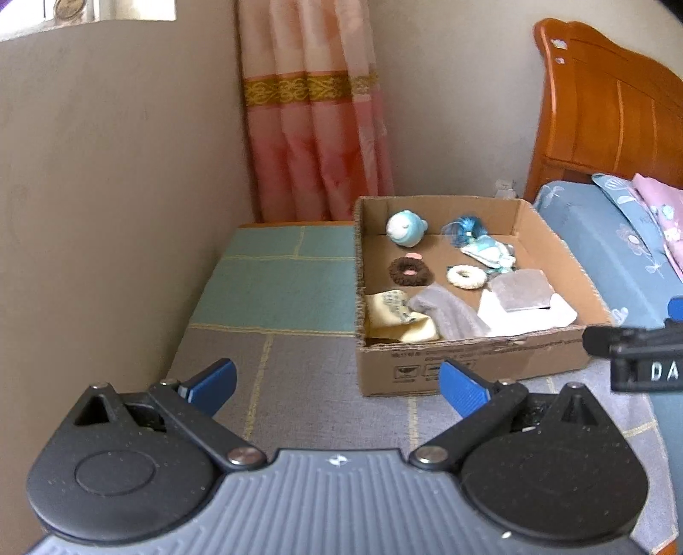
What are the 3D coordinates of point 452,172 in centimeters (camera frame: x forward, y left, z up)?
(110.2, -43.5, 43.7)

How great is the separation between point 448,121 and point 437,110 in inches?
2.26

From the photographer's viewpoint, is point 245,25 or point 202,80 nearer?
point 202,80

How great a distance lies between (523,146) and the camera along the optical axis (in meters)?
1.001

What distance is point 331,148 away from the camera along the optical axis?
66.3cm

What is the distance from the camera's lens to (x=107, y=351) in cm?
22.7

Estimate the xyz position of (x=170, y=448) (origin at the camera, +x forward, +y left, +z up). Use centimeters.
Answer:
(5.6, 3.7, -3.6)

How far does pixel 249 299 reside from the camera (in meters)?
0.384

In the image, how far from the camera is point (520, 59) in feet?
2.508

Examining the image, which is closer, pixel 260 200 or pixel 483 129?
pixel 260 200

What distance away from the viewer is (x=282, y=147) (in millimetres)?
650

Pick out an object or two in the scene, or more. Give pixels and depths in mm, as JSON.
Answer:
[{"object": "yellow printed cloth", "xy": [395, 316], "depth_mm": 288}, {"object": "pink curtain", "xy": [316, 128], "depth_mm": 631}, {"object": "white cloth", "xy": [529, 316], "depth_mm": 300}, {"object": "cream scrunchie", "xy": [466, 276], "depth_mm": 357}, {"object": "grey cloth", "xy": [448, 314], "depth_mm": 294}, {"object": "brown scrunchie", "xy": [411, 271], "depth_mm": 380}]

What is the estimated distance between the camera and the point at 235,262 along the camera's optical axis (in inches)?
17.22

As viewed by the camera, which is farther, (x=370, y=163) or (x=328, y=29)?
(x=370, y=163)

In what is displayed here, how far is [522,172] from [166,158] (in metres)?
1.256

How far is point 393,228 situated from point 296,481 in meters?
0.376

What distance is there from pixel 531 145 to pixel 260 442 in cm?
131.0

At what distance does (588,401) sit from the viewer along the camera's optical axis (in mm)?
71
